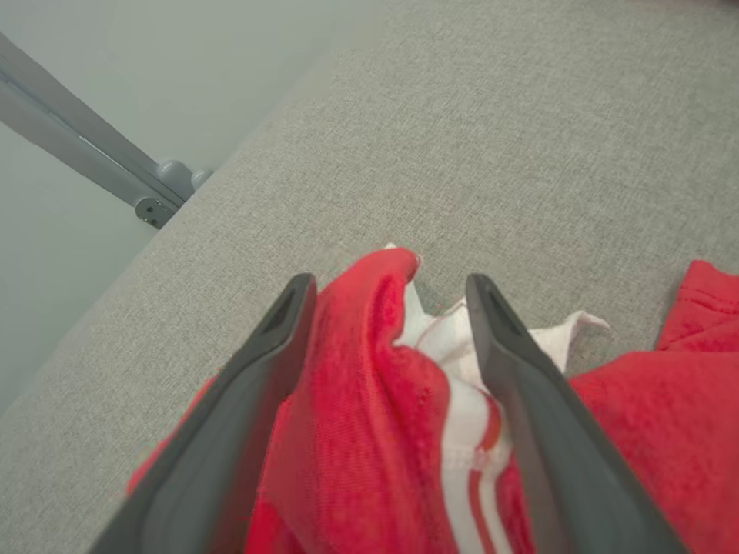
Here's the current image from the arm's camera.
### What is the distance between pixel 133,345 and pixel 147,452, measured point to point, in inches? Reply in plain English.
Going straight from pixel 133,345 to pixel 147,452 covers 3.1 in.

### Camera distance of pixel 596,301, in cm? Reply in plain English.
In camera coordinates, pixel 596,301 has a depth of 16.7 cm.

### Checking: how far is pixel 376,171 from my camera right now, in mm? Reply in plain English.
From where the picture was taken, pixel 376,171 is about 238 mm away.

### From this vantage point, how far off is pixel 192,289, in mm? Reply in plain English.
From the viewpoint of this photo, pixel 192,289 is 252 mm away.

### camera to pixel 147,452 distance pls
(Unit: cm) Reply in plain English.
The camera sees pixel 147,452 at a depth of 20.3 cm.

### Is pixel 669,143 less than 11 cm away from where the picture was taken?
no

